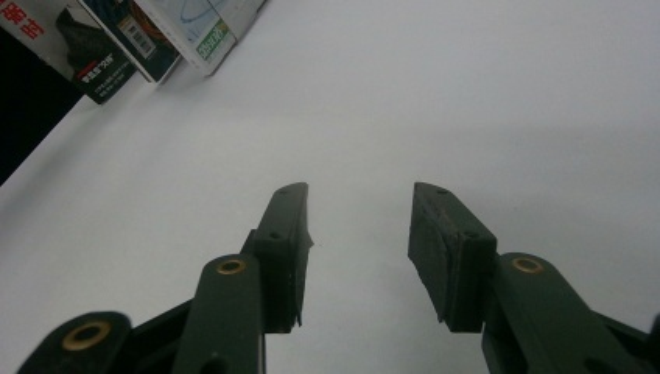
Between pixel column 349, row 306 and pixel column 421, row 103, which is nearer the lens?
(A) pixel column 421, row 103 (B) pixel column 349, row 306
Answer: B
Between pixel column 389, row 239 and pixel column 179, row 69, what's closest to the camera?
(A) pixel column 389, row 239 (B) pixel column 179, row 69
Answer: A
Tell me the distance from the viewpoint to pixel column 366, row 47.
(A) 11.9 centimetres (B) 24.6 centimetres
Answer: B
Camera distance of pixel column 17, row 338?
(A) 24.2 centimetres (B) 46.0 centimetres (C) 87.5 centimetres (D) 166.2 centimetres
Answer: A
I want to know how far pixel column 72, row 257 is from the camera.
(A) 15.3 centimetres (B) 47.4 centimetres (C) 26.9 centimetres
Answer: C
Between pixel column 179, row 69 and pixel column 389, row 239, what's the distance?
(A) 34.5 centimetres (B) 17.1 centimetres (C) 69.5 centimetres
Answer: A
